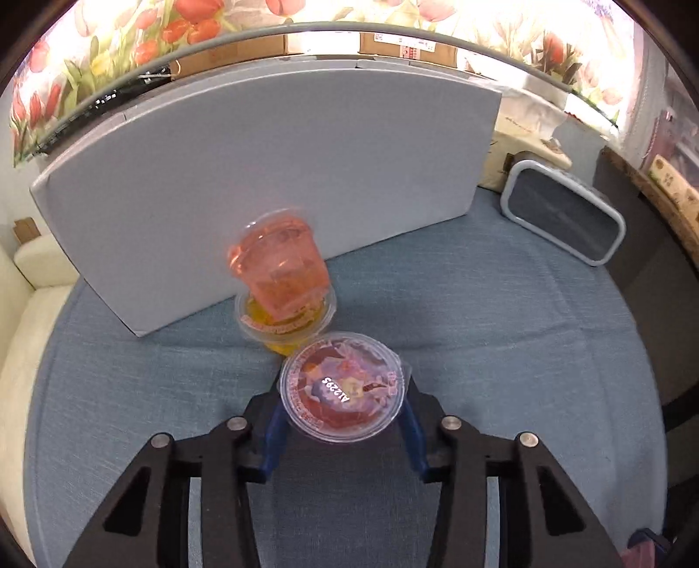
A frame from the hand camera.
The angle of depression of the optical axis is 50 deg.
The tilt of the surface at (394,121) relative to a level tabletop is 90 deg.
